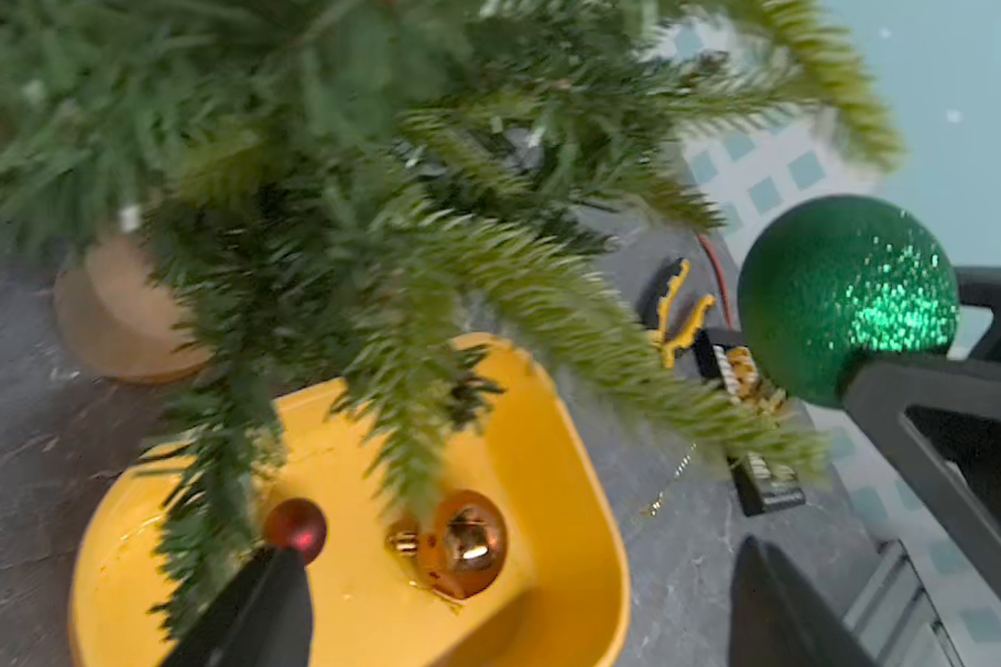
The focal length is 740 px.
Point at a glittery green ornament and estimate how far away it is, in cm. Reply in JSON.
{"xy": [846, 273], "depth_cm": 19.8}
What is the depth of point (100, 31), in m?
0.101
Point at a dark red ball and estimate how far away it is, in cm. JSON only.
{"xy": [295, 525], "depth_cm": 32.9}
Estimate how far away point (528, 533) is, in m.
0.432
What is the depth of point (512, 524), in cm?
43.4
